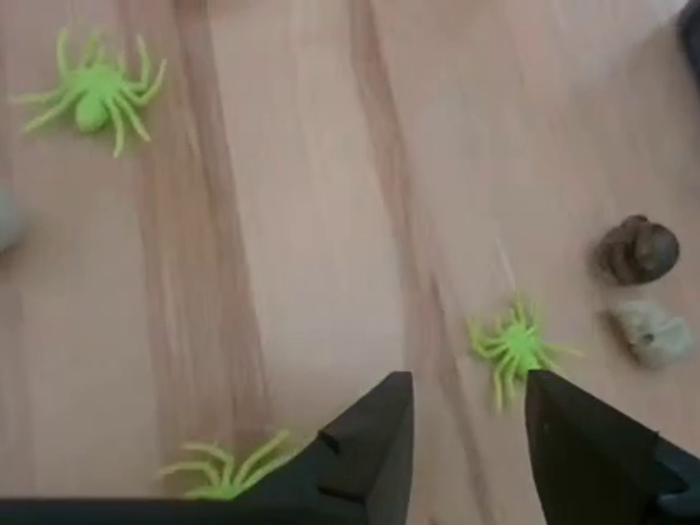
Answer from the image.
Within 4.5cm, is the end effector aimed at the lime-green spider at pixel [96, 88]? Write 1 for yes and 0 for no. 0
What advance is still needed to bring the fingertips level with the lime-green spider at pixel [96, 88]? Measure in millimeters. ~39mm
